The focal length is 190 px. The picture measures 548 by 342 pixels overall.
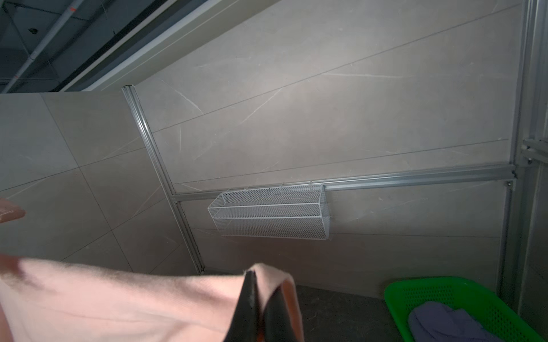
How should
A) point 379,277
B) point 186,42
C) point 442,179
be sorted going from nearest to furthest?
point 442,179 < point 186,42 < point 379,277

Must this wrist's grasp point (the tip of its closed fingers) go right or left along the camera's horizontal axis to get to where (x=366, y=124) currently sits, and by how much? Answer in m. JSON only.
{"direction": "right", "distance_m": 0.294}

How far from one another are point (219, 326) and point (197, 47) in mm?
758

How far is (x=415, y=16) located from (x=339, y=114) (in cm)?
24.4

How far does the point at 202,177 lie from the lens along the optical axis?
87.8 cm

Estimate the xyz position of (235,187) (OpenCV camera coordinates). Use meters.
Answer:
(-0.114, 0.063, 0.815)

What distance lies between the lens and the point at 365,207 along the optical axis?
2.038ft

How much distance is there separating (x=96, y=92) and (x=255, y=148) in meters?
0.68

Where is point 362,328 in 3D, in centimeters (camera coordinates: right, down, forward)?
(31.4, 46.2, 60.2)

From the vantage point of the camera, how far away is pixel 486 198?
48.8 centimetres

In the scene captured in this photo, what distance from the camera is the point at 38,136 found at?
0.62 metres

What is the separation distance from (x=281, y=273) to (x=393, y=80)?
0.57 metres

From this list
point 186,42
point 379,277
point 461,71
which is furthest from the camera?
point 379,277

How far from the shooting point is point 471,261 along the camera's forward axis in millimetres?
551

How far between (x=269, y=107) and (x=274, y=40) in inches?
6.96

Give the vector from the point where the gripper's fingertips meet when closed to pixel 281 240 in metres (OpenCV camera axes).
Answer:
(0.080, 0.222, 0.718)

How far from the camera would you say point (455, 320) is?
1.789 ft

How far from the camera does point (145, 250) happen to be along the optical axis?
871 mm

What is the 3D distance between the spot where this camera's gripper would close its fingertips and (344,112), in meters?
0.56

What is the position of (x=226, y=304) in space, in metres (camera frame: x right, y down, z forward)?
(-0.021, 0.071, 0.109)

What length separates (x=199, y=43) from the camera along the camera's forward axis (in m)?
0.63

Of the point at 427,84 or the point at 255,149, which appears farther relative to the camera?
the point at 255,149

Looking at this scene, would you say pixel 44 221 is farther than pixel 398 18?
Yes

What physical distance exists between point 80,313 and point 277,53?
0.64m

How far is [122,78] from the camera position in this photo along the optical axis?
2.431ft

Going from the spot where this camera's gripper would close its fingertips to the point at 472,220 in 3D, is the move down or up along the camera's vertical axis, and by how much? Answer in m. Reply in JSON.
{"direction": "down", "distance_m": 0.073}

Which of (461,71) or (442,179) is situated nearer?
(461,71)
